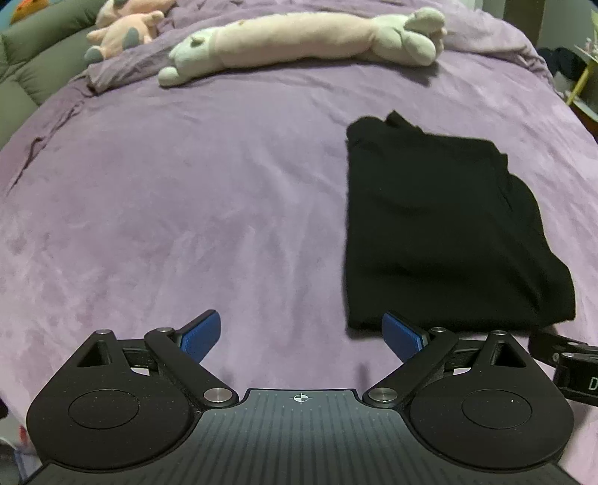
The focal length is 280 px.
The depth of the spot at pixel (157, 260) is 26.9 centimetres.
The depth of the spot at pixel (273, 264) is 25.8 centimetres.
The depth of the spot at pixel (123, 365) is 6.6 centimetres.
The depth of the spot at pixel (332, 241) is 26.6 centimetres.
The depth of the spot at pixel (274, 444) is 4.6 centimetres.
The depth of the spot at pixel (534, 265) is 19.0 centimetres.
